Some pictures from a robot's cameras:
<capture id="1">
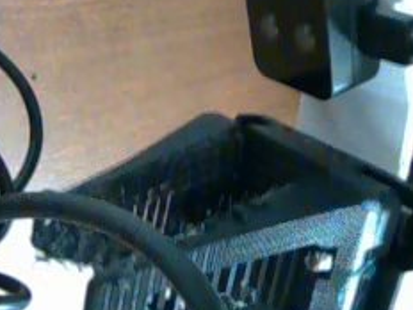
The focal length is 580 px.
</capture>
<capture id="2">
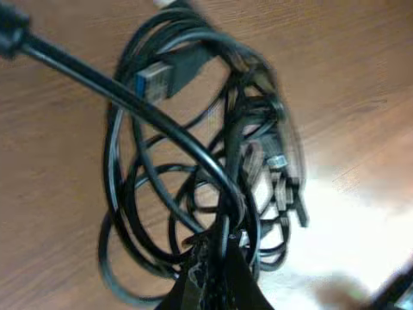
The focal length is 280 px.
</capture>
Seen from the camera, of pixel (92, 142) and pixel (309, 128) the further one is pixel (309, 128).
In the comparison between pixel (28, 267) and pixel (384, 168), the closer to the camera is pixel (28, 267).
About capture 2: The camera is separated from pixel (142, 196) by 31.9 cm.
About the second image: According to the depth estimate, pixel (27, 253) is 27.6 cm from the camera.
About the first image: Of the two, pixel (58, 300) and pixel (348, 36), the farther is pixel (58, 300).
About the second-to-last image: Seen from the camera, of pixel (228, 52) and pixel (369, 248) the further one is pixel (228, 52).
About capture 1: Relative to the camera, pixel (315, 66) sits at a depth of 18.2 cm.
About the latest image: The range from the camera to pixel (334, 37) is 44.4 cm.
